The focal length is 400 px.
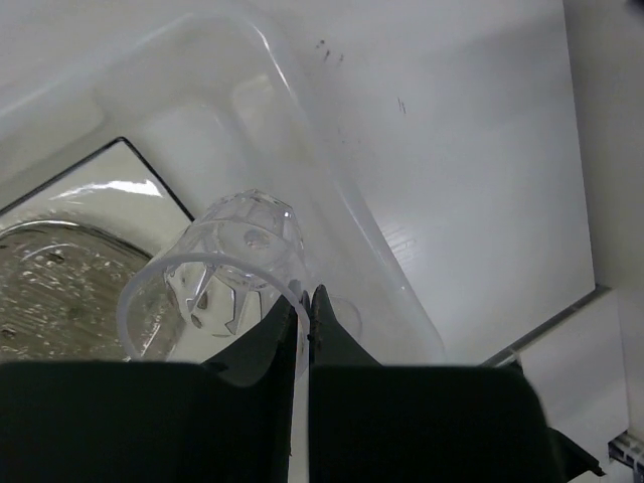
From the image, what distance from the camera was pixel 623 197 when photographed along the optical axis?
19.42 inches

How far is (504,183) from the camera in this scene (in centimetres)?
45.6

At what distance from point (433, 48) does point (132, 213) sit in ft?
1.052

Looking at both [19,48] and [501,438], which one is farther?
[19,48]

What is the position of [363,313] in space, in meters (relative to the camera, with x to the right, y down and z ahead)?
(0.044, 0.073, 0.422)

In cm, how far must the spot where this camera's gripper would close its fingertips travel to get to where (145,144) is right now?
22.8

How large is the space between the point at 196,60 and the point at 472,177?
303mm

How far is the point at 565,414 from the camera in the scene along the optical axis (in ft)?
1.932

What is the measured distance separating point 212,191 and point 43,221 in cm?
12.7

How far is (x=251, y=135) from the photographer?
0.340 metres

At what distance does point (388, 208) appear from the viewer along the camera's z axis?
0.406m

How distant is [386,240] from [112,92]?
0.909 ft

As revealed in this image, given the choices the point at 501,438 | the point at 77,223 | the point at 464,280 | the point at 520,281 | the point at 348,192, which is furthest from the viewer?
the point at 520,281

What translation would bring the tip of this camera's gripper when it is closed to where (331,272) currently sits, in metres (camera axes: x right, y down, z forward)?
(0.016, 0.010, 0.248)

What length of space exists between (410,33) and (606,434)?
0.686 m

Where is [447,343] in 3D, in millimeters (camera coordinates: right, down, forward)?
(151, 118, 474)

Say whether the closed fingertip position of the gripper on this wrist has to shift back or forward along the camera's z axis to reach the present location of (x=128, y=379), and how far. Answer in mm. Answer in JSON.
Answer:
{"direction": "back", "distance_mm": 116}

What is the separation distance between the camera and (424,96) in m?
0.395

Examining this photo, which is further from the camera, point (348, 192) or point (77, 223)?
point (348, 192)

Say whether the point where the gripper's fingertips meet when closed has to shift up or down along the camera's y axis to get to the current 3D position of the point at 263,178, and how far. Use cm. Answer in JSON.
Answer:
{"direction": "up", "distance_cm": 7.6}

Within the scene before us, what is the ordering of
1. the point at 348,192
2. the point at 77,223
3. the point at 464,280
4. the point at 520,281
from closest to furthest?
the point at 77,223, the point at 348,192, the point at 464,280, the point at 520,281

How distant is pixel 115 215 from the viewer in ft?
1.025

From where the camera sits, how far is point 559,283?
532 mm

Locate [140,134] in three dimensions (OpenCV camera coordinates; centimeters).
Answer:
(-14.1, -8.6, 30.4)

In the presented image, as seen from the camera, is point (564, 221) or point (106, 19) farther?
point (564, 221)

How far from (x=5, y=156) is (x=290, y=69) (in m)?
0.224

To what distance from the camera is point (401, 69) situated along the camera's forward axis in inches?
14.99
